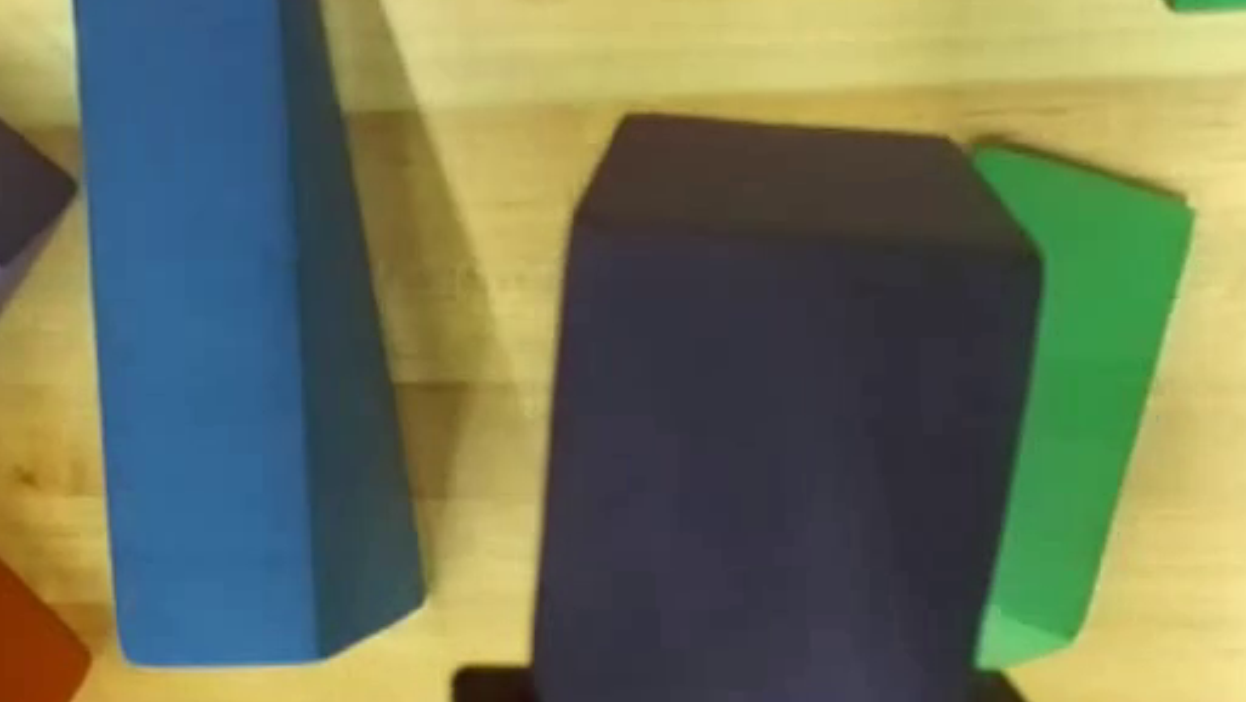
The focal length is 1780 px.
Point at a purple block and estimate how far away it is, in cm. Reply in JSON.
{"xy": [783, 494], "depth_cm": 14.3}
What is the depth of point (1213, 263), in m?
0.29
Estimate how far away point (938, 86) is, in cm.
28.7
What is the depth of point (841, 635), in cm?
14.6
